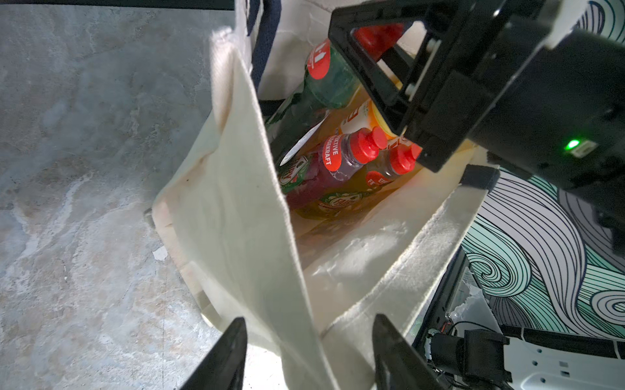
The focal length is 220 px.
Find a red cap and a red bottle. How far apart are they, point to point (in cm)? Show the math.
Red cap: at (368, 141), depth ≈ 21.2 cm
Red bottle: at (317, 172), depth ≈ 25.6 cm
Offset across the image ≈ 5.2 cm
Depth offset = 25.6 - 21.2 = 4.4 cm
Distance = √(offset across the image² + depth offset²) = √(5.2² + 4.4²) = 6.8 cm
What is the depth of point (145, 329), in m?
0.237
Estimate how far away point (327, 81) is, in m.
0.172
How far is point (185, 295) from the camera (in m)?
0.263
